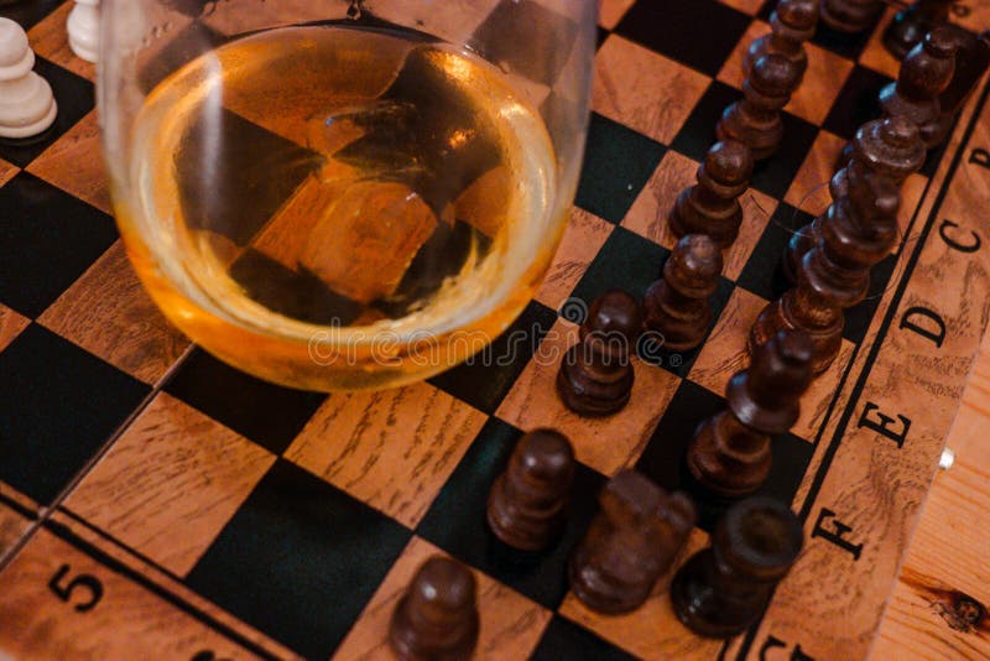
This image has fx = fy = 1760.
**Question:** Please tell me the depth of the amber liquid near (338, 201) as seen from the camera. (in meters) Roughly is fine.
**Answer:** Approximately 0.34 meters

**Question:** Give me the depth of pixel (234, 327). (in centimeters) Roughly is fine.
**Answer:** Approximately 30 centimeters

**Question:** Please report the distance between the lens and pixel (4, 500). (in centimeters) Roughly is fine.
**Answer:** Approximately 31 centimeters

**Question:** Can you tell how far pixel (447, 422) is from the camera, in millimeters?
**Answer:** Approximately 323 millimeters

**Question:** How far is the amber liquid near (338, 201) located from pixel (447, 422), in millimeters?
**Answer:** Approximately 48 millimeters

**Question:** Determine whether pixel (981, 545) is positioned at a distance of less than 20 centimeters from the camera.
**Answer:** No

